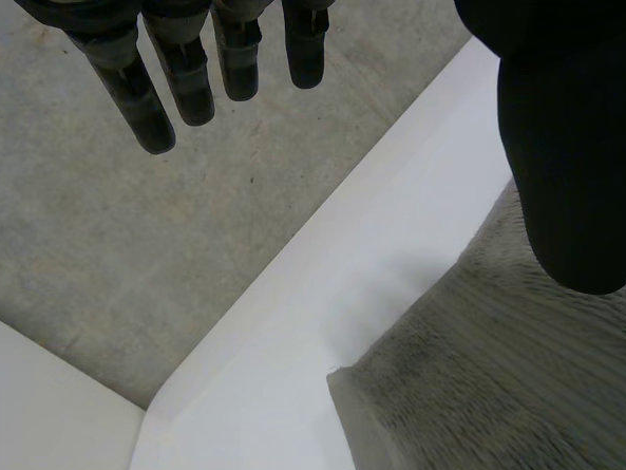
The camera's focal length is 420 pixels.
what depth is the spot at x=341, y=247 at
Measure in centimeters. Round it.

42 cm.

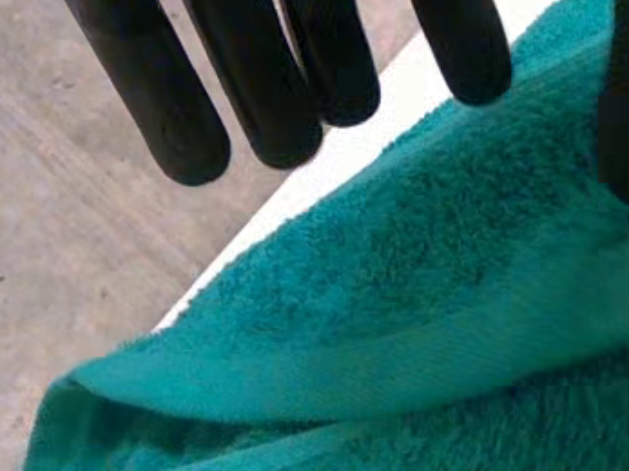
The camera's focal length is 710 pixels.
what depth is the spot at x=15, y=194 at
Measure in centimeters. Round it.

45 cm.

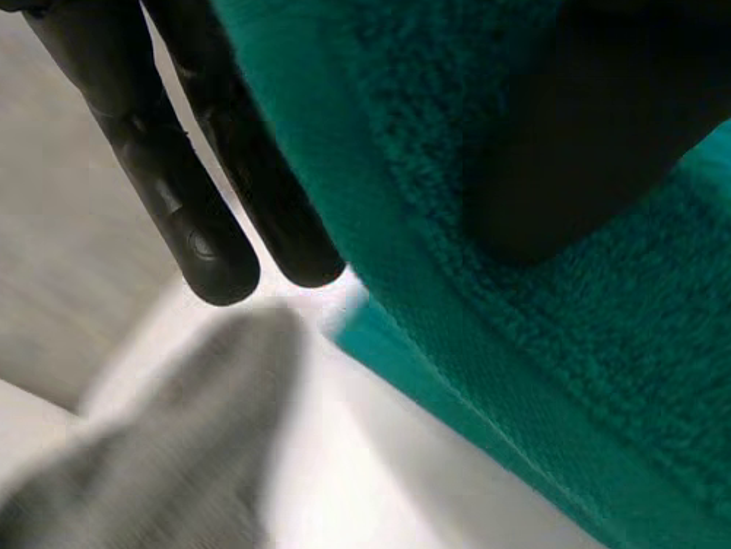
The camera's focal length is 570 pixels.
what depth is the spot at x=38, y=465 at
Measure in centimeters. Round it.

28 cm.

